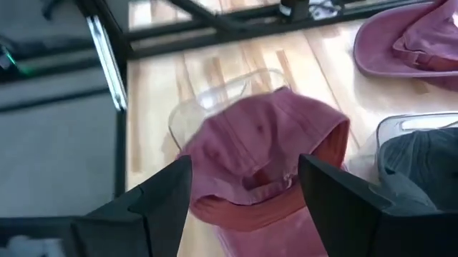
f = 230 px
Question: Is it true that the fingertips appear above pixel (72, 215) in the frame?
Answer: Yes.

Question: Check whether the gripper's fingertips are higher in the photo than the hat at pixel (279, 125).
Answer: No.

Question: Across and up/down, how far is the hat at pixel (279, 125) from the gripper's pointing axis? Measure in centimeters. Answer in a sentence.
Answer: It's 4.5 centimeters right and 3.0 centimeters down in the gripper's frame.

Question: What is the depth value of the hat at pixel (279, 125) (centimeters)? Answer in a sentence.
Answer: I'd say 25.2 centimeters.

